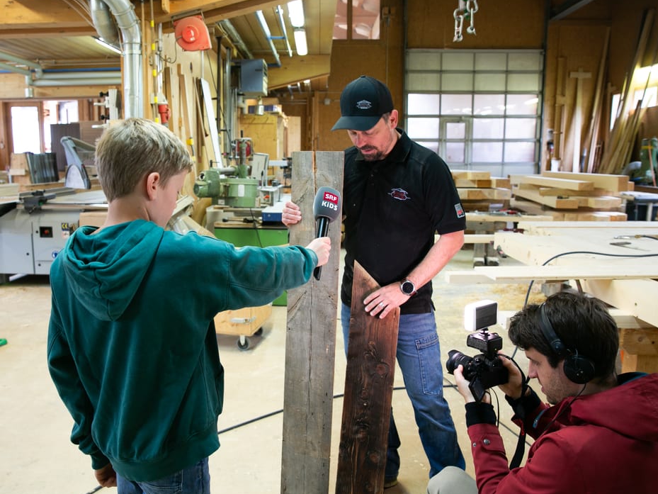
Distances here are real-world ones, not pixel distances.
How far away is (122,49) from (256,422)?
3118 mm

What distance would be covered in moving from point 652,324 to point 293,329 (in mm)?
1317

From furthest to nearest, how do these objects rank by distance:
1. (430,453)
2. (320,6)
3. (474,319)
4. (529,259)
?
(320,6) > (529,259) > (430,453) > (474,319)

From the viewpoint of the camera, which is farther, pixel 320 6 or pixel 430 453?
pixel 320 6

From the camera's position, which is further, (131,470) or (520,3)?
(520,3)

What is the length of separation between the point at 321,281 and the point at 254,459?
4.26 feet

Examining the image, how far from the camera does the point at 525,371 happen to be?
3775 millimetres

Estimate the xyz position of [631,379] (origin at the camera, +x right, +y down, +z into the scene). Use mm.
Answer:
(691, 303, 1210)

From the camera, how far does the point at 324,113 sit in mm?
13022

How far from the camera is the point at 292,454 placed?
1851 millimetres

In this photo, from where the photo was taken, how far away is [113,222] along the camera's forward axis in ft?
3.58

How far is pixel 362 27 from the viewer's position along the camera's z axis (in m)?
12.9

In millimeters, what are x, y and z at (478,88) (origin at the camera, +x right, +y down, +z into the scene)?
(3448, -3660, 12221)

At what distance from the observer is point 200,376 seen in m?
1.17

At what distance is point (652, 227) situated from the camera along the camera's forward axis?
11.4ft

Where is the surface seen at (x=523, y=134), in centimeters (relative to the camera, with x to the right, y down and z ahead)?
(457, -264, 1244)

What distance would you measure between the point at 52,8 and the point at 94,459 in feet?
14.6

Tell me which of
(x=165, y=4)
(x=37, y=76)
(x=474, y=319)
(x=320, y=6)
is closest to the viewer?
(x=474, y=319)

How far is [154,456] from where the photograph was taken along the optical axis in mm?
1109

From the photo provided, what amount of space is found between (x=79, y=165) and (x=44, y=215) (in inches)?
26.6

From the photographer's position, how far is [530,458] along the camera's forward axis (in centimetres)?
123

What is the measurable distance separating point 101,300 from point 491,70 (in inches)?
498

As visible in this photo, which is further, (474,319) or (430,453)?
(430,453)
